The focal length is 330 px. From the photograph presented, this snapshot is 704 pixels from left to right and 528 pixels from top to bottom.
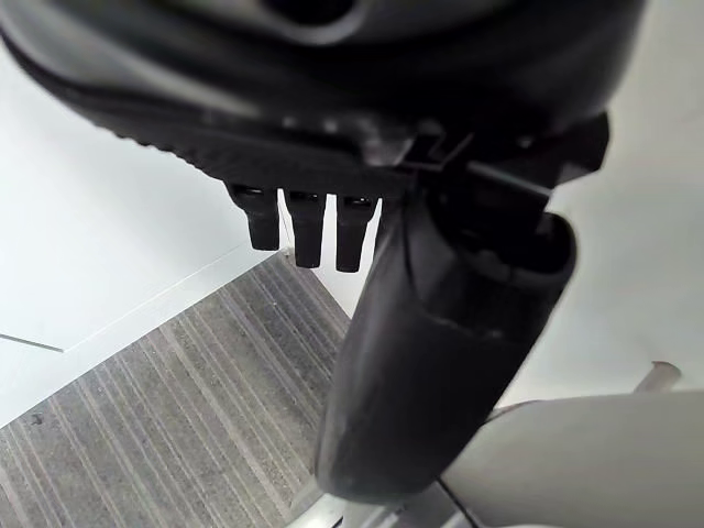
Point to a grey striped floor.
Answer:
[154, 418]

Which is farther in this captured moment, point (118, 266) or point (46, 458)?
point (46, 458)

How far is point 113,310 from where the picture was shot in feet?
1.823

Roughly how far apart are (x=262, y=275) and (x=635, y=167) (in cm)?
70.4

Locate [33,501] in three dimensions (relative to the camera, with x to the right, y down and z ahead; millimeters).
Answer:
(-584, 391, 567)

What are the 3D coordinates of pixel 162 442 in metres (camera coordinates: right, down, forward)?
(-0.375, 0.302, 0.612)

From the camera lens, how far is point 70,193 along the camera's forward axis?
1.177 feet

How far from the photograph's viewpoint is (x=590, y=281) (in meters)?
0.146

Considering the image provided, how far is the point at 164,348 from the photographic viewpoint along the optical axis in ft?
2.194

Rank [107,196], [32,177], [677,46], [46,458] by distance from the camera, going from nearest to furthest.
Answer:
1. [677,46]
2. [32,177]
3. [107,196]
4. [46,458]

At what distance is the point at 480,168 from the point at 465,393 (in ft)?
0.136

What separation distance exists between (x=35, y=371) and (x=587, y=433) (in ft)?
2.525

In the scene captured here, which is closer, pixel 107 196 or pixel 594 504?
pixel 594 504

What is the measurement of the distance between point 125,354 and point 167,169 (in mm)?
441

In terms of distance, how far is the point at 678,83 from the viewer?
0.084 metres

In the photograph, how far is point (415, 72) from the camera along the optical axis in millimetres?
46

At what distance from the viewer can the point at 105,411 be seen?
623 millimetres

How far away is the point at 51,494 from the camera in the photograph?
57.3 centimetres
